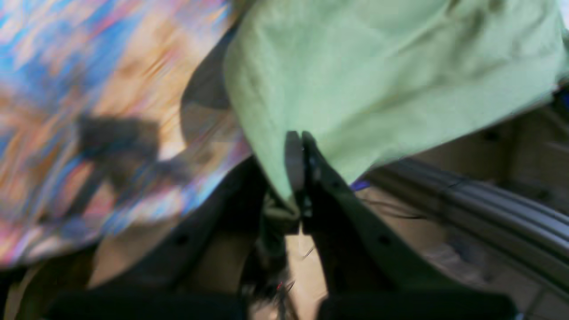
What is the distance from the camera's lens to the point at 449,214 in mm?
328

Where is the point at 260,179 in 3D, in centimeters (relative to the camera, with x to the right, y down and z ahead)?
(-1.1, 0.7, 9.9)

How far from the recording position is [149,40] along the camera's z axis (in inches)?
6.07

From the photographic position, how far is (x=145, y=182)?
0.584 ft

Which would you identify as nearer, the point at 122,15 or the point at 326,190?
the point at 326,190

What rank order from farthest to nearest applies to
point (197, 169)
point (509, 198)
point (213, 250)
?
1. point (509, 198)
2. point (197, 169)
3. point (213, 250)

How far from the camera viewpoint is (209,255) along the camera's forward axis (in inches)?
2.53

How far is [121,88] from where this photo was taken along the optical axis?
0.155 meters

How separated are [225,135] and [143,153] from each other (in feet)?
0.192

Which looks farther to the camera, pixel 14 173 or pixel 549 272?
pixel 549 272

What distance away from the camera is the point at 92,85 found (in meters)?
0.149

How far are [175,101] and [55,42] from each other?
0.069 metres

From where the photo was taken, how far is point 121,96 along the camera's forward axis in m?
0.157

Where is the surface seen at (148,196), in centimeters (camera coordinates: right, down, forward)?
(-10.6, 2.5, 18.1)

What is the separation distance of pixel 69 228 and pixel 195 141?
10.6cm

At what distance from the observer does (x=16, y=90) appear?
0.443ft

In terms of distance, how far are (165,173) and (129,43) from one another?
0.089 meters

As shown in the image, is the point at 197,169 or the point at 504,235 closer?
the point at 197,169

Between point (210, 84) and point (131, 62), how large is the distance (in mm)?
49

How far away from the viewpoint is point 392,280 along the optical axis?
5.3cm

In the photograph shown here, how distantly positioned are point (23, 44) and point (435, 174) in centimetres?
45.6

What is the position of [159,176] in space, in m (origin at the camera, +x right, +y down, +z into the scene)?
(-0.097, 0.011, 0.181)

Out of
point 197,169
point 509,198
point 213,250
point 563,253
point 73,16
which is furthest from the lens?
point 509,198
